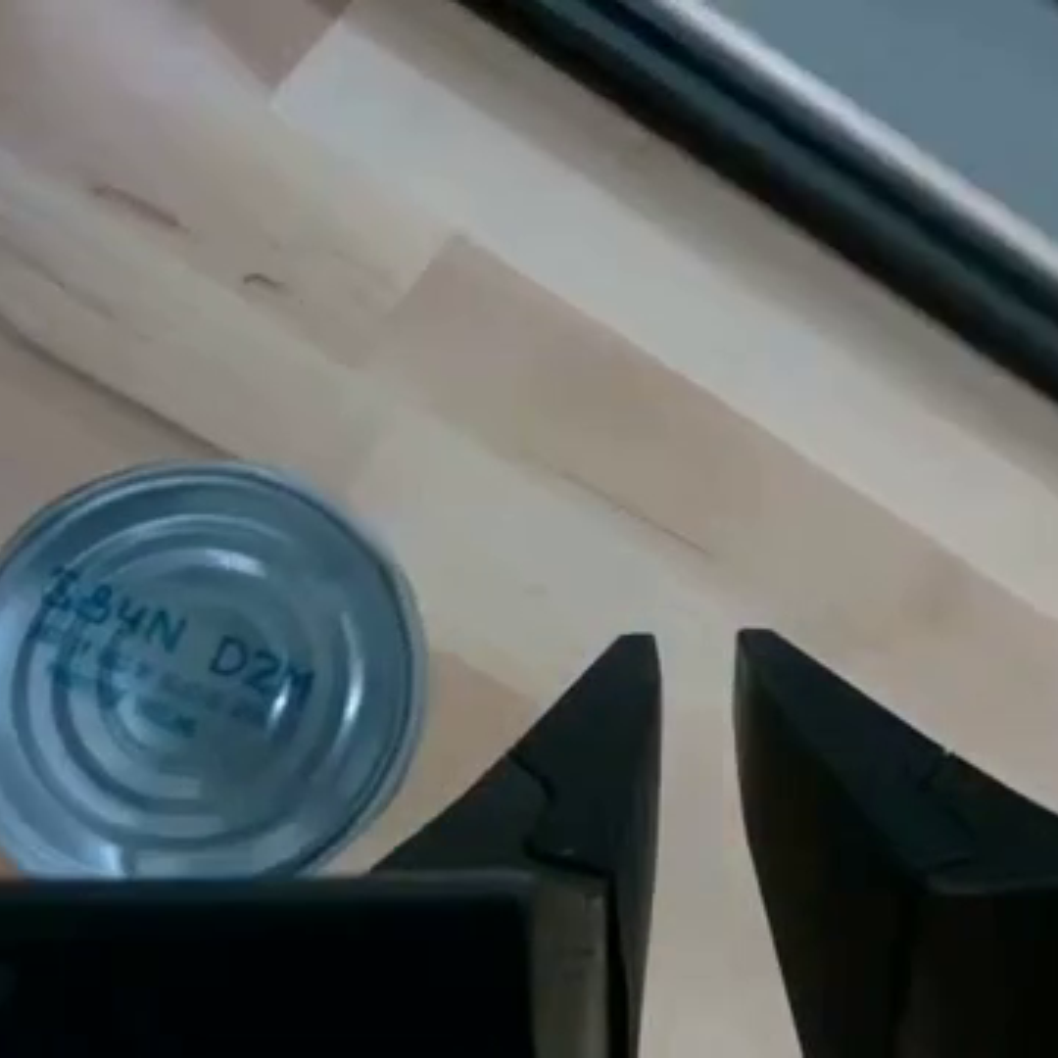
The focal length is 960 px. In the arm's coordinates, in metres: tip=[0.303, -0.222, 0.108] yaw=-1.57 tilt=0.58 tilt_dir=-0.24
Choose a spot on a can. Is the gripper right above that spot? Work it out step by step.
Can: pixel (189, 674)
Where the gripper would land: (594, 710)
Gap right in the picture ≈ -0.080 m
Gap up in the picture ≈ 0.006 m
Picture right, in the arm's axes = (cos(yaw), sin(yaw)) = (cos(-1.57), sin(-1.57)) = (0.001, -1.000)
Picture up, in the arm's axes = (-sin(yaw), cos(yaw)) = (1.000, 0.001)
Move = gap right · picture right + gap up · picture up = -0.080 · (0.001, -1.000) + 0.006 · (1.000, 0.001) = (0.006, 0.080) m
Goal = tip + move = (0.303, -0.222) + (0.006, 0.080) = (0.309, -0.142) m
Length of the move = √(0.006² + 0.080²) = 0.080 m
Lined up (within 0.02 m)? 0.080 ≥ 0.02, so no
